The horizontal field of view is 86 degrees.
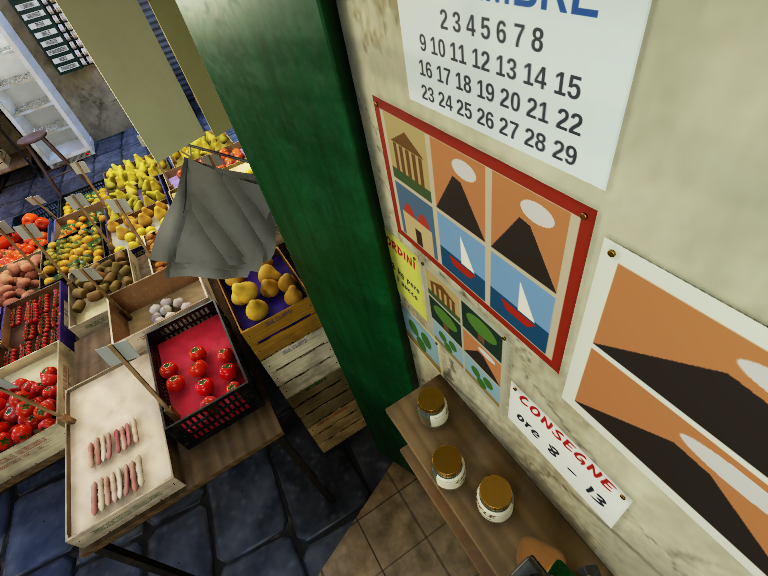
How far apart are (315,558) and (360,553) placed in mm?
224

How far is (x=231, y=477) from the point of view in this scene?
7.792ft

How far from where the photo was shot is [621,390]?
48.5 centimetres

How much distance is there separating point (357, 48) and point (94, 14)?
25.28 inches

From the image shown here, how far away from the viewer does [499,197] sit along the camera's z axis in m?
0.510

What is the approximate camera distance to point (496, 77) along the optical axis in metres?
0.418

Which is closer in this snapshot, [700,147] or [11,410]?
[700,147]

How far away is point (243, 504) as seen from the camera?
2.259 meters

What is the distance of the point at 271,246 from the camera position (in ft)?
5.195

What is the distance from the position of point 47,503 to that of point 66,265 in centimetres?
142.6

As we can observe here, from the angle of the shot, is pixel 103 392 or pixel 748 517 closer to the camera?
pixel 748 517

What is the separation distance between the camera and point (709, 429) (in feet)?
1.307

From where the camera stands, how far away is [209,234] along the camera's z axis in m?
1.355

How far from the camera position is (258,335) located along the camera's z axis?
63.84 inches

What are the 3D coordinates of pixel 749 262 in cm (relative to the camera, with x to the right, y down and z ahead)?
(26.0, -1.8, 29.5)

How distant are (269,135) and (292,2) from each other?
0.311 metres

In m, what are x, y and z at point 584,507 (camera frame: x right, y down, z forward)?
(0.358, 0.392, 0.740)

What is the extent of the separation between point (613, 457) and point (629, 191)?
40.5 centimetres

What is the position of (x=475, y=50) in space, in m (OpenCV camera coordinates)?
(0.094, -0.243, 0.425)

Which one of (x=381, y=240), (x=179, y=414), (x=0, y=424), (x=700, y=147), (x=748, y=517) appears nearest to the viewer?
(x=700, y=147)

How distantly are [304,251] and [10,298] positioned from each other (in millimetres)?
2390

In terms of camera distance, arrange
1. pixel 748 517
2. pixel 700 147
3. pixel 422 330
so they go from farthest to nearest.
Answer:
pixel 422 330 > pixel 748 517 > pixel 700 147

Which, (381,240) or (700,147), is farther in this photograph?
(381,240)
